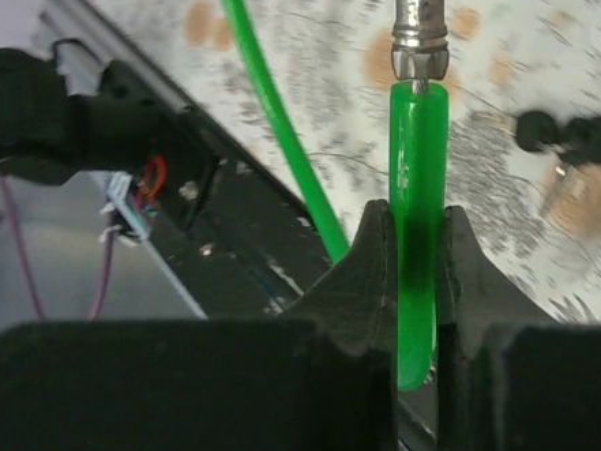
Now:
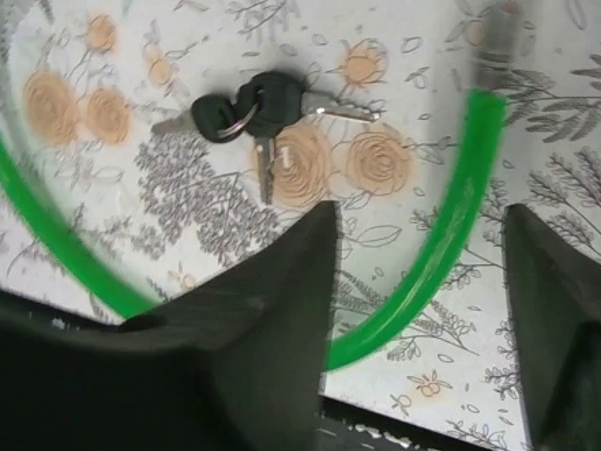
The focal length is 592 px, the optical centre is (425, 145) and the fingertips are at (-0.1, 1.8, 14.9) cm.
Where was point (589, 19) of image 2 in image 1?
out of view
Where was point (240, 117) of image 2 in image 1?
[559, 141]
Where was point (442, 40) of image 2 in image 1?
out of view
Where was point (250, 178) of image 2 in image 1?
[537, 189]
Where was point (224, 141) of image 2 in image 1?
[531, 151]
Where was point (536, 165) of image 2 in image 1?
out of view
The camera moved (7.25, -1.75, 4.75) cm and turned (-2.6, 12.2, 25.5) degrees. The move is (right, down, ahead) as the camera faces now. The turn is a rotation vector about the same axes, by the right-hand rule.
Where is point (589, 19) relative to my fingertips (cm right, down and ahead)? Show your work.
Match in image 1: out of view, so can't triangulate
Depth by eye ~ 19.6 cm
Right of the camera = (x - centre x) * depth / focal length = (589 - 425) * 19.6 / 592 = 5.4 cm
Down from the camera = (y - centre y) * depth / focal length = (19 - 145) * 19.6 / 592 = -4.2 cm
Offset = (right, down, depth) - fingertips = (5.4, -4.2, 19.6) - (-0.1, 1.8, 14.9) = (5.5, -6.0, 4.7) cm
If I closed now, would that point be between the fingertips? no
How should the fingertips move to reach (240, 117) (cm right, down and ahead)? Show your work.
Match in image 1: (559, 141)
Lens distortion: small
Corrected for the turn = (559, 141) rotated by (2.6, -12.2, -25.5) degrees = (415, 86)
Parallax in x = 415 - 240 = 175 px
Pixels from centre = 415 - 425 = -10 px
Depth = (focal length * move right - pixels from centre * move ahead) / parallax = (592 * 7.25 - (-10) * 4.75) / 175 = (4292 - (-47.5)) / 175 = 4339.5 / 175 = 24.8 cm
Right of the camera = (x - centre x) * depth / focal length = (240 - 425) * 24.8 / 592 = -7.8 cm
Down from the camera = (y - centre y) * depth / focal length = (117 - 145) * 24.8 / 592 = -1.2 cm
Offset = (right, down, depth) - fingertips = (-7.8, -1.2, 24.8) - (-0.1, 1.8, 14.9) = (-7.7, -3.0, 9.9) cm
If I closed now, would that point be between the fingertips? no
